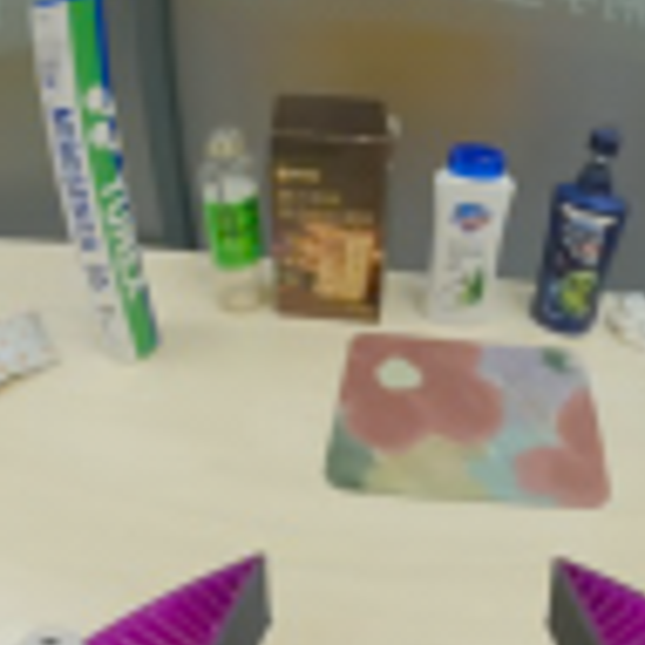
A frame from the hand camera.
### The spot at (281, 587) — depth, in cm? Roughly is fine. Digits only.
39

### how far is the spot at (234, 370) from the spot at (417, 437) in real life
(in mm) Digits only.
191

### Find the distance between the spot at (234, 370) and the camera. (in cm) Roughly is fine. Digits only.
57

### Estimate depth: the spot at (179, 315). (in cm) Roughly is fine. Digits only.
64

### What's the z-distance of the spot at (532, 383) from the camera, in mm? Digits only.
539

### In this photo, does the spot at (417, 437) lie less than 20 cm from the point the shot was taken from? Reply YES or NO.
NO

